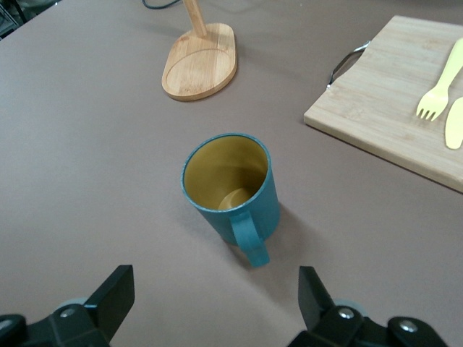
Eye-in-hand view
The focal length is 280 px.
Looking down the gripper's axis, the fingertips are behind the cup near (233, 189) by 17.2 cm.
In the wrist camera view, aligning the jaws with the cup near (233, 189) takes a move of 0.9 cm right and 3.2 cm up.
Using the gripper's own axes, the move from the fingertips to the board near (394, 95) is 20.8 cm right, 14.7 cm up and 19.3 cm forward.
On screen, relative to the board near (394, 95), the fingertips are lower.
